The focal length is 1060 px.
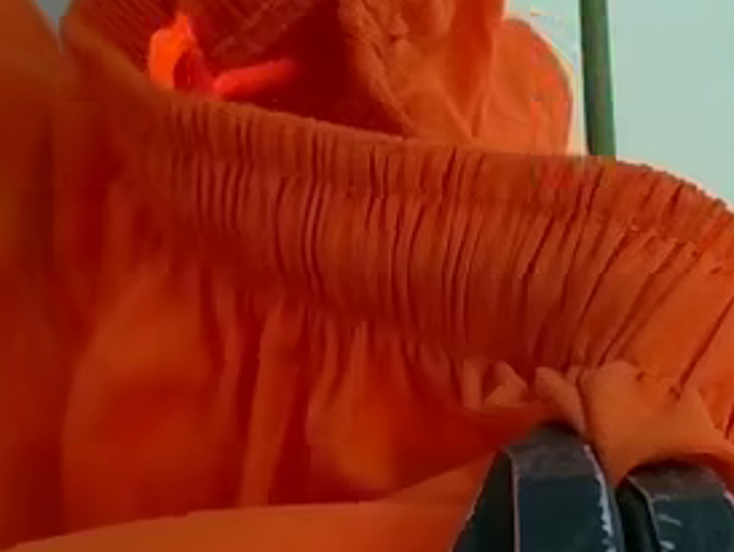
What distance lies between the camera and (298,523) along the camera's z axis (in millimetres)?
116

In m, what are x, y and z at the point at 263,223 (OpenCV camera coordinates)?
(-0.012, -0.006, 0.134)

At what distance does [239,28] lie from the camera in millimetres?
185

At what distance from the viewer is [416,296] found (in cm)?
12.0

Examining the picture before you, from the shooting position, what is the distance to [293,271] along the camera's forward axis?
0.133m

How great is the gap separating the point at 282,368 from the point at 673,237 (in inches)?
2.16

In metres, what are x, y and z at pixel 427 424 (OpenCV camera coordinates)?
(0.007, 0.017, 0.120)

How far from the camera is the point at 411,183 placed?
12.0 cm

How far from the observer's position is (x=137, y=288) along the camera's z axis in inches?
6.54

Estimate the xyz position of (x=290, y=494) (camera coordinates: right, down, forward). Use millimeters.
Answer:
(-9, 27, 133)

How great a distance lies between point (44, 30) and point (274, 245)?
0.153 m

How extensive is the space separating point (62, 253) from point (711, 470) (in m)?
0.176

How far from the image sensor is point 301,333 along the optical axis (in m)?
0.134

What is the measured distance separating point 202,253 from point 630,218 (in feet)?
0.214

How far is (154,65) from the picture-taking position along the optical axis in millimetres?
179

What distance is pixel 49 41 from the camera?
261 mm

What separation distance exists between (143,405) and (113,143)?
0.038 metres
